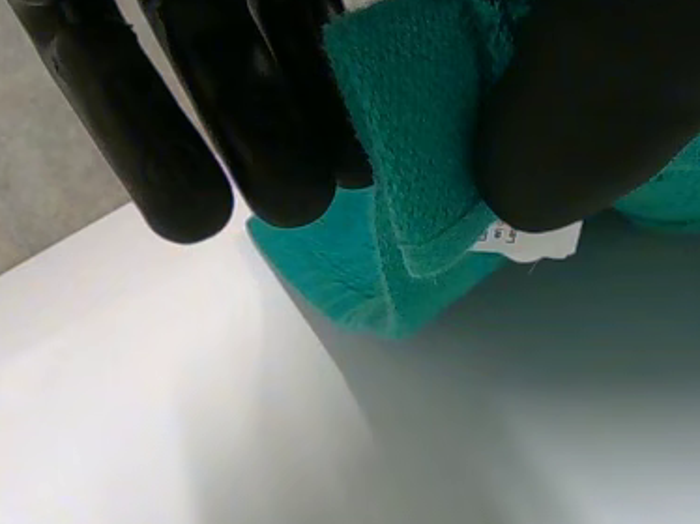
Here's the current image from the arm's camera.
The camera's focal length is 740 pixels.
* **the spot at (255, 266) camera range:** 379 millimetres.
* **the spot at (0, 34) depth value:** 504 millimetres.
* **the spot at (607, 509) camera range:** 185 millimetres.
* **the spot at (231, 463) camera distance:** 260 millimetres.
* **closer to camera (the spot at (141, 236) vs the spot at (294, 493)):** The spot at (294, 493).
* **the spot at (193, 393) depth (from camera):** 306 millimetres.
* **the spot at (607, 509) / the spot at (0, 34) distance:** 492 millimetres.
